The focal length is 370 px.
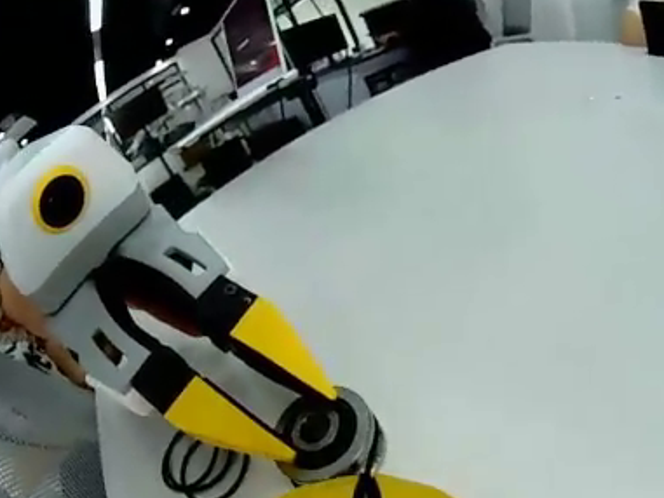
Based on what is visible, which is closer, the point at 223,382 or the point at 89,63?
the point at 223,382

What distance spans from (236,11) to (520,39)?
1.654m

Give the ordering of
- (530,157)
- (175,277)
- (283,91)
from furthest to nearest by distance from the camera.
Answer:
1. (283,91)
2. (530,157)
3. (175,277)

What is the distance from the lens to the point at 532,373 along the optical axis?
0.123 meters

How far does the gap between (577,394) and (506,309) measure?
0.185 feet

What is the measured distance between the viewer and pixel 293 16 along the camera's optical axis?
3.862 m

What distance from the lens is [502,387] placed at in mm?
125

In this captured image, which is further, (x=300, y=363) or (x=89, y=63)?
(x=89, y=63)

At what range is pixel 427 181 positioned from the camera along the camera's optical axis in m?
0.295

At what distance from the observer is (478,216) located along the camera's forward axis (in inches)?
8.86

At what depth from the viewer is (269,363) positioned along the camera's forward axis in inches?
5.19

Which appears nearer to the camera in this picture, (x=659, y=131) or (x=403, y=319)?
(x=403, y=319)

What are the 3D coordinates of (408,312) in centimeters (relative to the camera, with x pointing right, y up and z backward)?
(3.9, -3.2, -18.2)

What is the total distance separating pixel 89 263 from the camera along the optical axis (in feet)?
0.471

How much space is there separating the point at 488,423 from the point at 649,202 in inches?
6.96

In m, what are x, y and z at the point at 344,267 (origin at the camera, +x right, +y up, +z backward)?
(0.008, -0.012, -0.242)

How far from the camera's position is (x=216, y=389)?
12.2cm

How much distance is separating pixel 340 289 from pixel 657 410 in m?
0.180

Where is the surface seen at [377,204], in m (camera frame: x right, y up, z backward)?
(0.036, 0.036, -0.296)

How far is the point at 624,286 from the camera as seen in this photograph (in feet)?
0.431

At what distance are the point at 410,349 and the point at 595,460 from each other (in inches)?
3.78

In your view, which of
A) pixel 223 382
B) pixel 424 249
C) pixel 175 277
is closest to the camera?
pixel 175 277

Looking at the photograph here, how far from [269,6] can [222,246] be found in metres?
0.501
